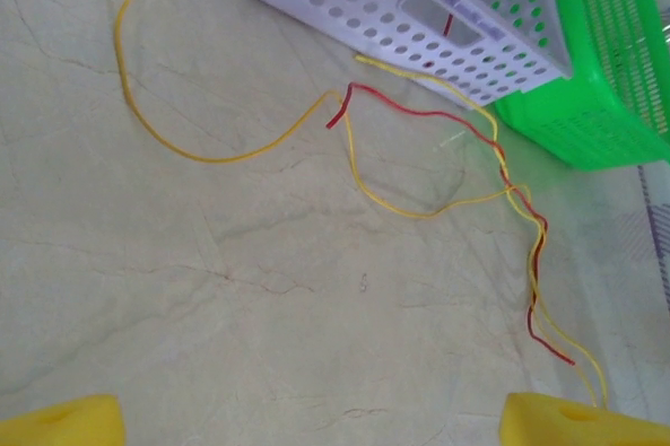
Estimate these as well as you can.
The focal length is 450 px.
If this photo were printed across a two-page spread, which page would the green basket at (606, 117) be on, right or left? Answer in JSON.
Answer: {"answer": "right"}
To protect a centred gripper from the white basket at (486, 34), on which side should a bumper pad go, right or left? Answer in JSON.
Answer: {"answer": "right"}
